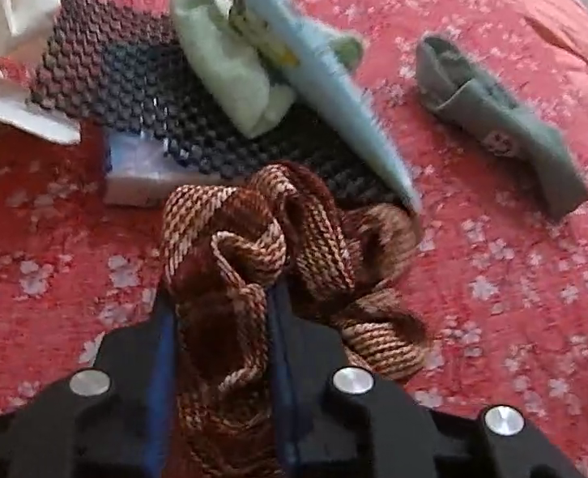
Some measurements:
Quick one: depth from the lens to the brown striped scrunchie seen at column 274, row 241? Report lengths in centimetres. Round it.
12
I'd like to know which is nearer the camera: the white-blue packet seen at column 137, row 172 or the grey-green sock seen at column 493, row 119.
white-blue packet
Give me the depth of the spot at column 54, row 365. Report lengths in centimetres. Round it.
13
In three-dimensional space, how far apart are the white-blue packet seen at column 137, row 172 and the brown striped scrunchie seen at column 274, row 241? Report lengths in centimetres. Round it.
6
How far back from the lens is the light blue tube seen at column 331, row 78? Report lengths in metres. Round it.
0.16
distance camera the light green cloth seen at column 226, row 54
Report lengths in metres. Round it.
0.17
